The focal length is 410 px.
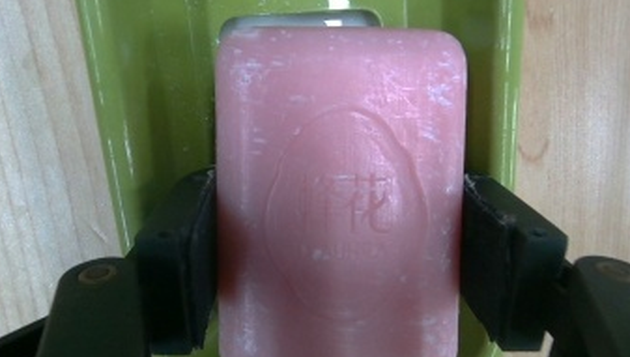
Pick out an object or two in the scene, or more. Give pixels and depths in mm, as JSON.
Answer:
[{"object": "green soap dish", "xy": [114, 83], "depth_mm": 83}, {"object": "pink soap bar", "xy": [339, 148], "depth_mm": 75}]

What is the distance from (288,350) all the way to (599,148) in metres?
0.124

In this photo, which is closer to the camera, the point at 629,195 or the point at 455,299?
the point at 455,299

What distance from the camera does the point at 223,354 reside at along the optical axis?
8.3cm

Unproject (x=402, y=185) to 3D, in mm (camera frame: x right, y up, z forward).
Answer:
(17, -1, 77)

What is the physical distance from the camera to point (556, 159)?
5.38 inches

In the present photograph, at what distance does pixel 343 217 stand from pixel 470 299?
1.33 inches

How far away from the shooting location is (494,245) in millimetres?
76

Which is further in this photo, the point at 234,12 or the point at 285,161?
the point at 234,12

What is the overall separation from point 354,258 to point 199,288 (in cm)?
2.9

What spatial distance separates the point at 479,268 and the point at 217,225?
0.173 feet

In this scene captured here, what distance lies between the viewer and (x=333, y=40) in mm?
74

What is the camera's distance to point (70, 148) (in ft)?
0.383

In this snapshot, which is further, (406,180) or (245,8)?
(245,8)

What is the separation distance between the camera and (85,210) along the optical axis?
12.0cm

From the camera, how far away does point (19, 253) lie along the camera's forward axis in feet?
0.393

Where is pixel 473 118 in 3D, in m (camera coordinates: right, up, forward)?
(0.039, 0.015, 0.100)

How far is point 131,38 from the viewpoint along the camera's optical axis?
3.44 inches
